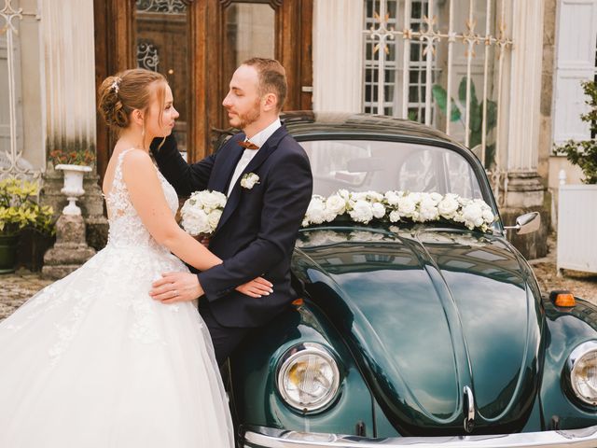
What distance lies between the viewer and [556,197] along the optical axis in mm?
10938

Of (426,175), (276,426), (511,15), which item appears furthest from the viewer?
(511,15)

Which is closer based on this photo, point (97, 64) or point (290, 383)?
point (290, 383)

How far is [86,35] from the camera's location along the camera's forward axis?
8016 millimetres

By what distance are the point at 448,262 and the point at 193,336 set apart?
1200mm

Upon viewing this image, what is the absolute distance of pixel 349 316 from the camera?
3.29 meters

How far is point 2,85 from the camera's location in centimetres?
834

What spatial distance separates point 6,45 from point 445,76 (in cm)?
470

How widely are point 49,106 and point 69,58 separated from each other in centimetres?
51

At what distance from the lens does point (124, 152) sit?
10.4 ft

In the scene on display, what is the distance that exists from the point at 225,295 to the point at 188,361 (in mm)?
347

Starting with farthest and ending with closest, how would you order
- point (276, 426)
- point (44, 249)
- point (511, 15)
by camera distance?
1. point (511, 15)
2. point (44, 249)
3. point (276, 426)

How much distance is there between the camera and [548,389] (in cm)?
320

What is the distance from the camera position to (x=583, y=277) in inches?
336

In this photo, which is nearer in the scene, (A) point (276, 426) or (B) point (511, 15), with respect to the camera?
(A) point (276, 426)

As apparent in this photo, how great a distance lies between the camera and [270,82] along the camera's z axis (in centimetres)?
321

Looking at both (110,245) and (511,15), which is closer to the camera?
(110,245)

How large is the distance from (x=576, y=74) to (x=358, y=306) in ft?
27.7

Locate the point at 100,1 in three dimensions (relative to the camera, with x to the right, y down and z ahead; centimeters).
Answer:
(-201, -226, 833)

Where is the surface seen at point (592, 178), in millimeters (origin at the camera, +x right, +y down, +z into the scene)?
(3035, -467, 8469)

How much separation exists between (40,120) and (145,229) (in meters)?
5.68

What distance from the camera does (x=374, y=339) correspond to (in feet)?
10.5

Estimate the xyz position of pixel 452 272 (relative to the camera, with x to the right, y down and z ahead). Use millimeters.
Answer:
(660, 205, 3512)
